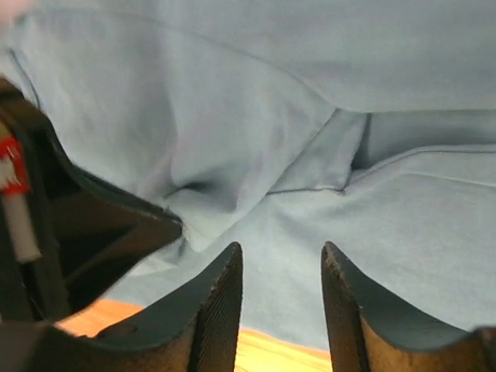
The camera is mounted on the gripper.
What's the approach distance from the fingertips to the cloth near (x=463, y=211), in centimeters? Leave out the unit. 3.6
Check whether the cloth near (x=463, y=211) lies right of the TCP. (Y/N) Y
